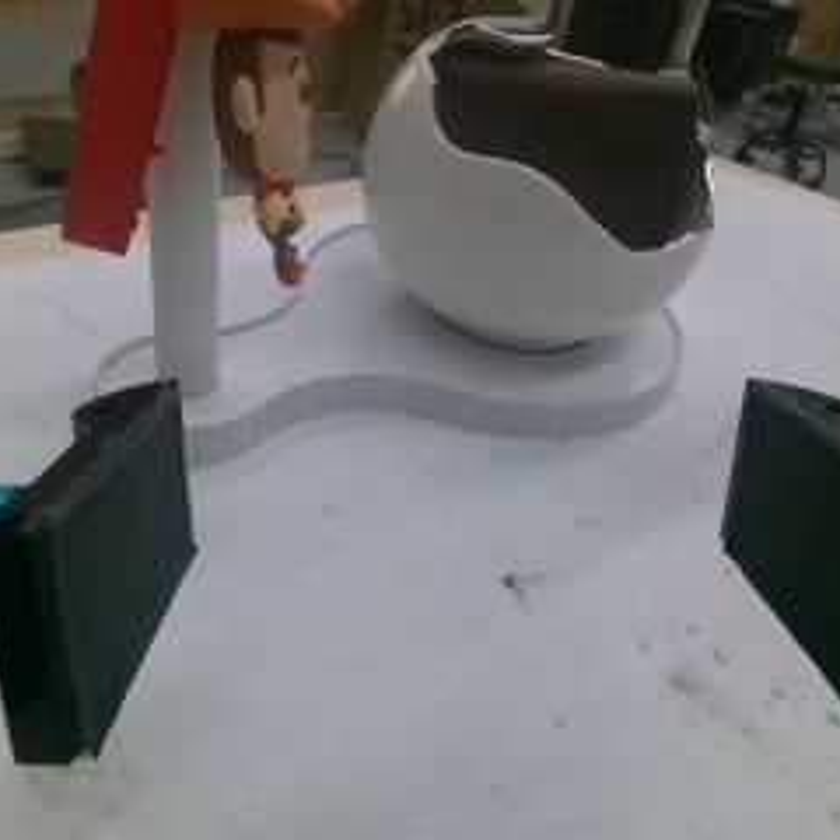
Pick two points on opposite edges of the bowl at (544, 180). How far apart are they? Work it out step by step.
Actual size ≈ 12.7 cm
Opposite edges: (362, 187), (711, 171)
Apparent size = √((711 − 362)² + (187 − 171)²) = 349 px
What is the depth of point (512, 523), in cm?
24.0
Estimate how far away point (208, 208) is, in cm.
21.7
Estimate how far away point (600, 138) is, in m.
0.257
